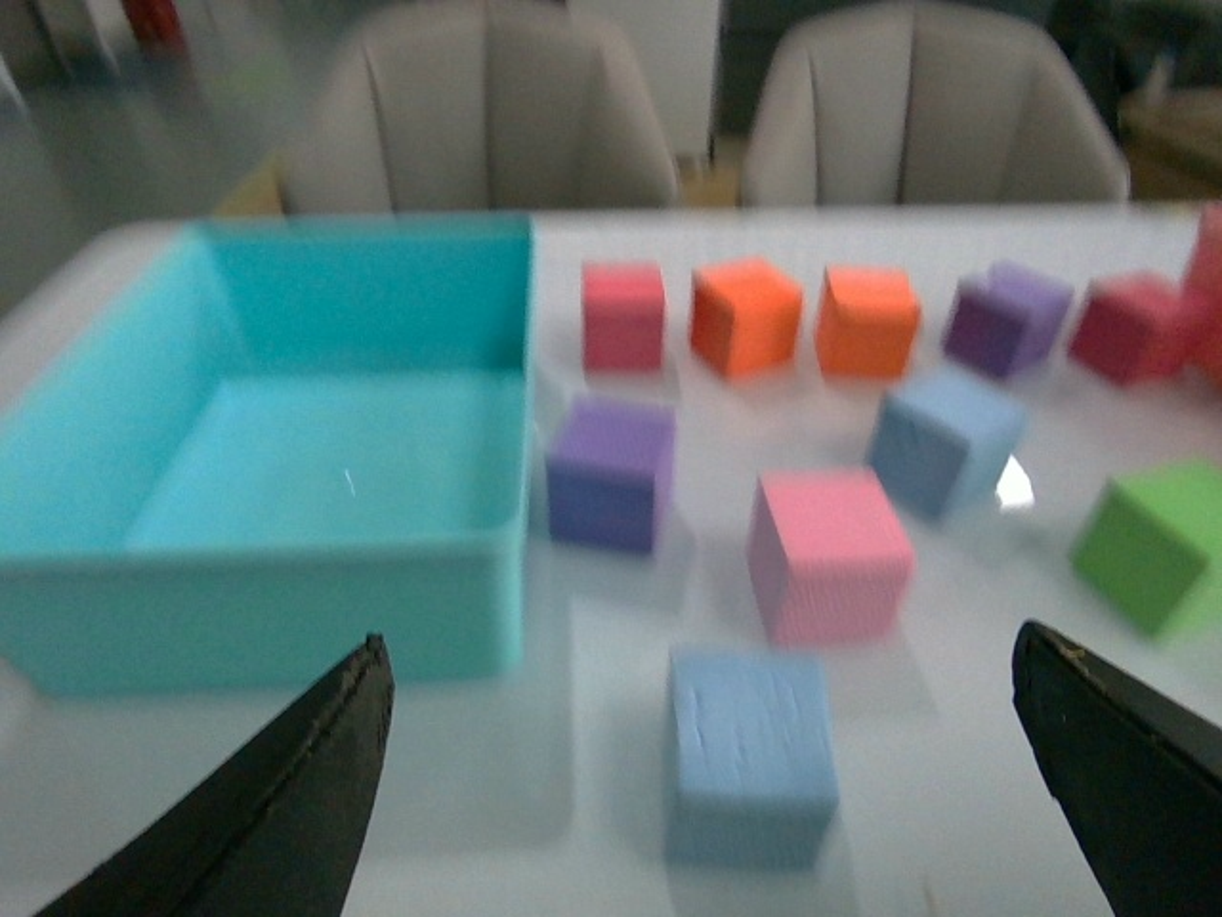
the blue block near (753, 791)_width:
0.057 m.
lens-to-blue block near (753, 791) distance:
0.257 m.
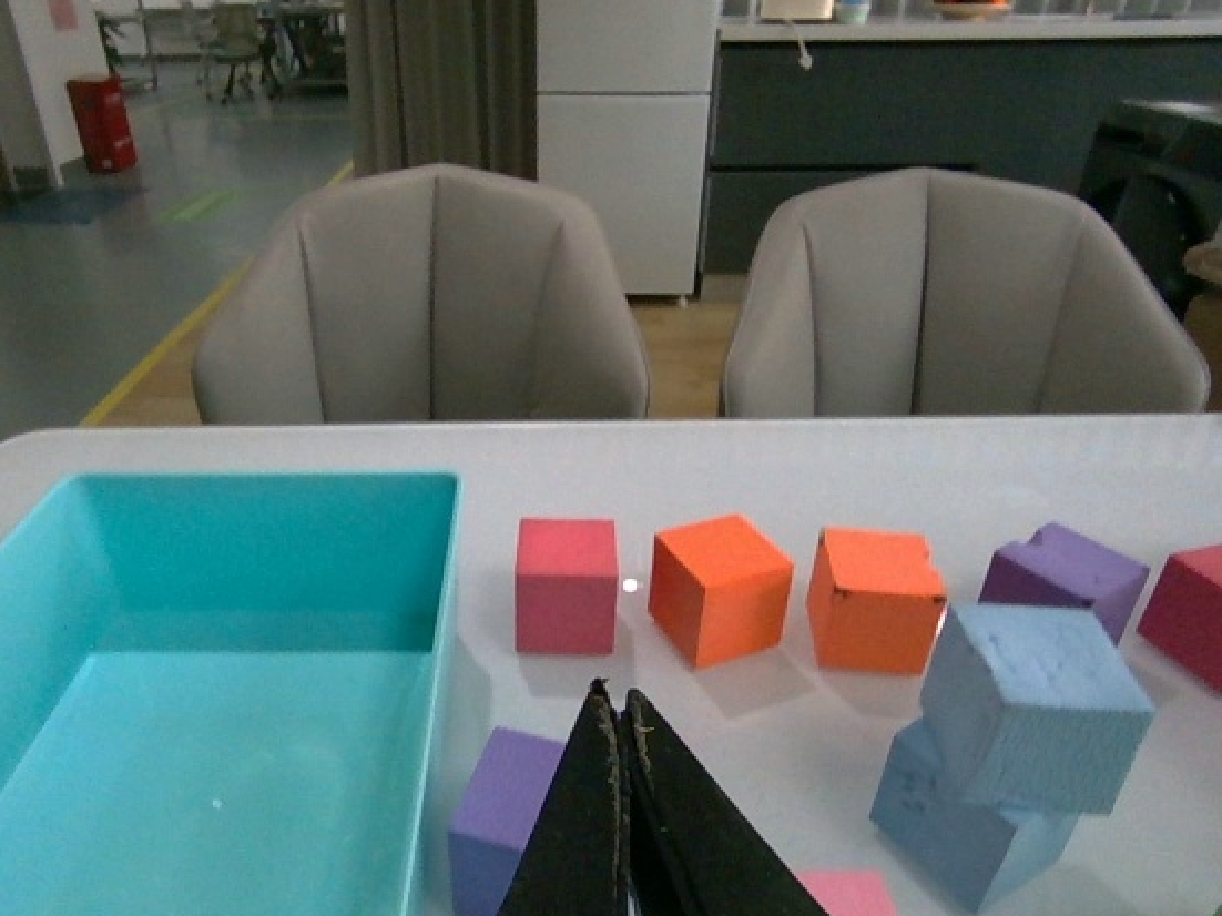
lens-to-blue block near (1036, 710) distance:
0.328 m.
